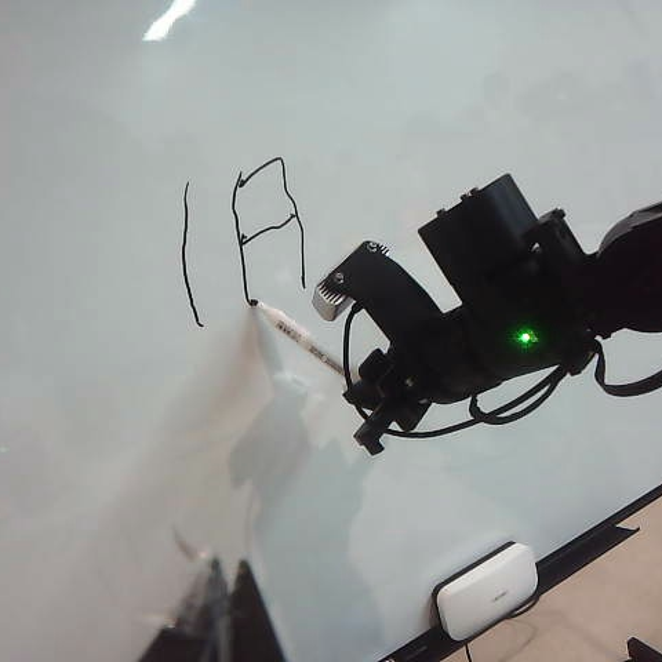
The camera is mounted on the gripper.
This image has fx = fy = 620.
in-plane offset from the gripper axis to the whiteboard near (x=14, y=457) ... 20.4 centimetres to the left, then 24.1 centimetres down
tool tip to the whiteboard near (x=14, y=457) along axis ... 31.3 centimetres
